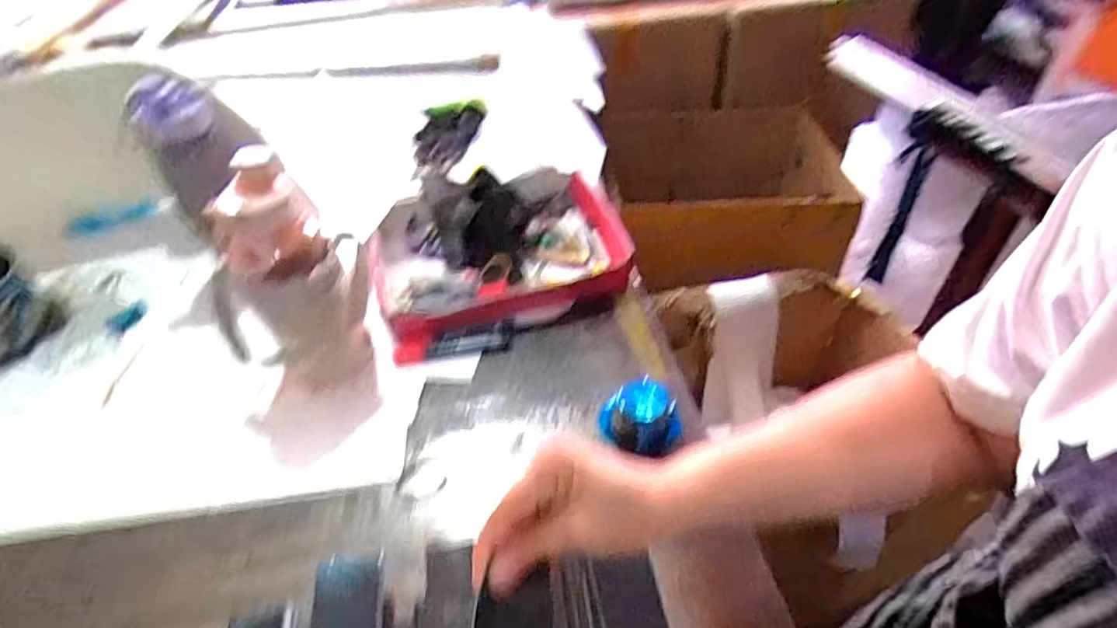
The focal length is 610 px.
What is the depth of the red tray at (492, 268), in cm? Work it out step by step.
Edges: (381, 313), (617, 211)
True size ≈ 34.3 cm
Apparent size = √((617 − 381)² + (313 − 211)²) = 257 px
Distance = focal length × true size ÷ apparent size = 610 × 34.3 ÷ 257 = 81.4 cm
